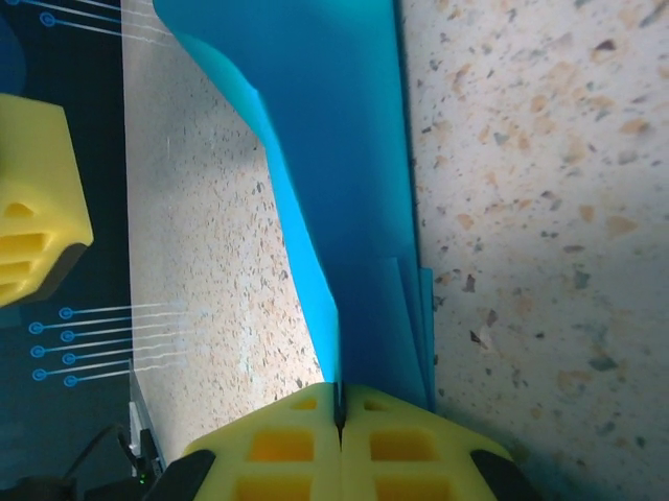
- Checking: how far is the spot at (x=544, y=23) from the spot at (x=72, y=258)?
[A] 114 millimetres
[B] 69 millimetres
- A
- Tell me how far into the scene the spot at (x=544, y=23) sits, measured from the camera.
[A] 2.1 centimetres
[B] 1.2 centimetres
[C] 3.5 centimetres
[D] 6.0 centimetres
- D
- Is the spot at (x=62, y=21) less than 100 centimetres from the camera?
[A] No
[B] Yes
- B
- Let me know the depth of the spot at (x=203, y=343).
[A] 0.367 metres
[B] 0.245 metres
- B
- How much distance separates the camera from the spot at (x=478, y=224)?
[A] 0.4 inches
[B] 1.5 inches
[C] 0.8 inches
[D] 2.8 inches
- D
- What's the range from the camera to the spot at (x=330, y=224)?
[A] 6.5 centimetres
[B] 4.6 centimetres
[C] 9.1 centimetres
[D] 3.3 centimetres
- C
